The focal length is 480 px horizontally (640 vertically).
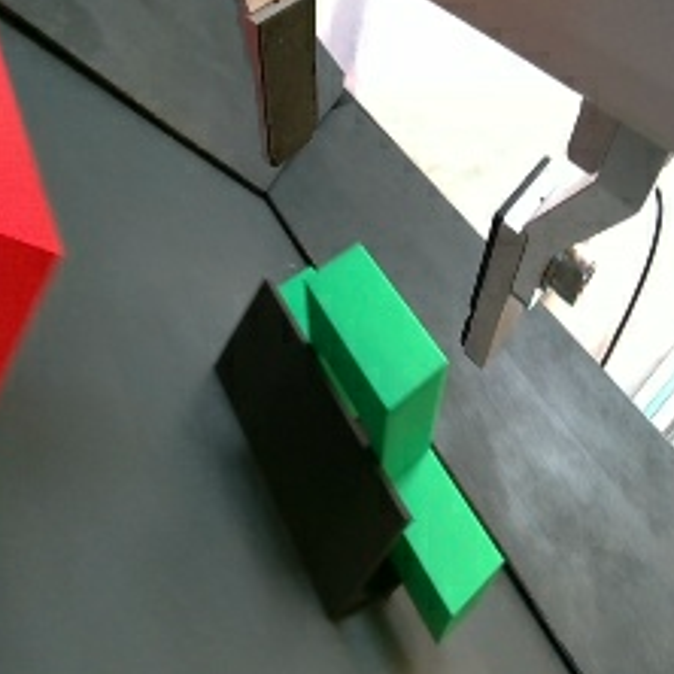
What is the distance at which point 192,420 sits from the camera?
0.22 meters

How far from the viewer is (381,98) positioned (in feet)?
2.47

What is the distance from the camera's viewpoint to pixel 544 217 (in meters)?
0.09

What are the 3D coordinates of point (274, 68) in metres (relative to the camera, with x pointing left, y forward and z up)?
(0.018, 0.140, 0.060)

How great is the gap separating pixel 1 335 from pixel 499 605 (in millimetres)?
324

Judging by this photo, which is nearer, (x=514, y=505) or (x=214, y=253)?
(x=214, y=253)

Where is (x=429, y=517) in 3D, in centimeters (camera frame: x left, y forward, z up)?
(-4.2, 21.5, -6.1)

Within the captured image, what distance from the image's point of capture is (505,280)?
10.6 centimetres

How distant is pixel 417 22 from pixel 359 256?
64.0 cm

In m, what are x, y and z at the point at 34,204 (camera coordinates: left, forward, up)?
(0.085, 0.133, 0.028)

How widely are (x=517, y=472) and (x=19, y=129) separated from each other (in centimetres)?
40.0

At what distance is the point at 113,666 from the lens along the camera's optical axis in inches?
5.12

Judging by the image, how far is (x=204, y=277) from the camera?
12.92 inches

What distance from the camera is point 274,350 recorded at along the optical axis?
0.785ft

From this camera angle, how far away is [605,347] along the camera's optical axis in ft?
1.78

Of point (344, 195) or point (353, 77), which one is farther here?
point (353, 77)

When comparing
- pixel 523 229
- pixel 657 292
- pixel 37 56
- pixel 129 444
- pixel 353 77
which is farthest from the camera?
pixel 353 77

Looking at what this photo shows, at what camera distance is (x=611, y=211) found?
0.284 feet

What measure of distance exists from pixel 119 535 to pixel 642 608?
0.39 m

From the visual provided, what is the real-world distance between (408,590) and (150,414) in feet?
0.46

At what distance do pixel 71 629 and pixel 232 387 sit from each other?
5.17 inches

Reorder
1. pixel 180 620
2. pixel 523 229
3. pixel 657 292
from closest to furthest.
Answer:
pixel 523 229 → pixel 180 620 → pixel 657 292

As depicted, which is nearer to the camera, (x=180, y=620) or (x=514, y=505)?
(x=180, y=620)
